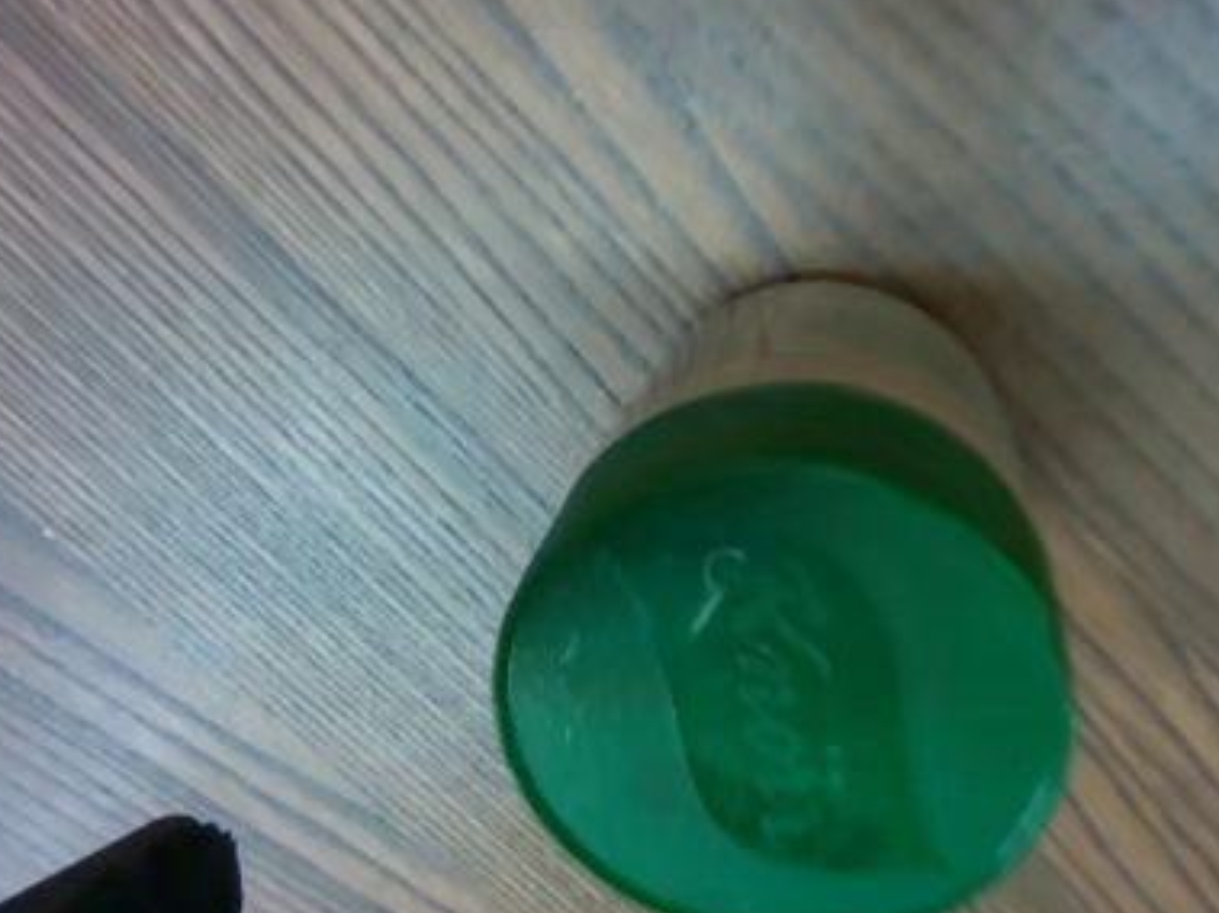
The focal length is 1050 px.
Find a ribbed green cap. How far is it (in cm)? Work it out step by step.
Position in the image: (786, 676)
Edges: (501, 699), (1056, 630)
Size in pixels = sqrt((1056 - 501)^2 + (699 - 630)^2) = 559 px
Real size: about 6.1 cm
Depth = focal length * real size / size in pixels = 1050 * 6.1 / 559 = 11.5 cm
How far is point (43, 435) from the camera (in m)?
0.211
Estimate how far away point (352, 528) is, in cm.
21.2
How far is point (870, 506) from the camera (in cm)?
10.4
